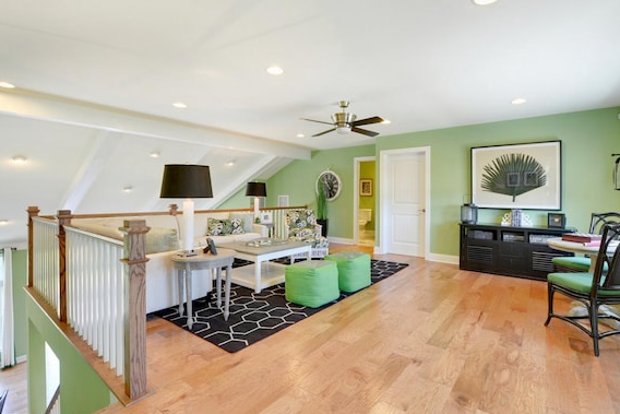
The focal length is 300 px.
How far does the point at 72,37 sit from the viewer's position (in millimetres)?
2347

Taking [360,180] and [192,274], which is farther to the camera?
[360,180]

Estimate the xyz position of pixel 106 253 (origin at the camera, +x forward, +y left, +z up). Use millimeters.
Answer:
(2017, 1325, -306)

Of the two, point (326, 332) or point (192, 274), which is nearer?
point (326, 332)

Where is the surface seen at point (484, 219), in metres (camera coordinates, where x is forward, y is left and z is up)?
(4.81, -2.83, -0.20)

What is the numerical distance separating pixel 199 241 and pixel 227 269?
227cm

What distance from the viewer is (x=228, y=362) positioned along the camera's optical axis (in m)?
2.15

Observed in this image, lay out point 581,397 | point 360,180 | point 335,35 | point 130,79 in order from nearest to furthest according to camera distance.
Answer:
point 581,397 < point 335,35 < point 130,79 < point 360,180

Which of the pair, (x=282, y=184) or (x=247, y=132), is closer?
(x=247, y=132)

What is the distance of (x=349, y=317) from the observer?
286 centimetres

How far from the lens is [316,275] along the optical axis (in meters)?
3.14

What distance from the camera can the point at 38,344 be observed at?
3.50m

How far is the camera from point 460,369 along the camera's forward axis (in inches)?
78.1

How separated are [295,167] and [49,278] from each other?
229 inches

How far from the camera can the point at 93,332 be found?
2.22m

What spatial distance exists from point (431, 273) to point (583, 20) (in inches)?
130

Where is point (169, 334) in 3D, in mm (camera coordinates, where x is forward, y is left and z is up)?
(2600, 1183, -1081)

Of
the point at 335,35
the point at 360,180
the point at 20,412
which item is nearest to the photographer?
the point at 335,35

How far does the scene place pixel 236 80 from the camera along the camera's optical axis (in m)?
3.17

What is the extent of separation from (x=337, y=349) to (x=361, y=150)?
17.4 feet

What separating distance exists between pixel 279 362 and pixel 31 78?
146 inches

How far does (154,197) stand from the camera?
6855mm

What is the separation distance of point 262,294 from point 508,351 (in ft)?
8.02
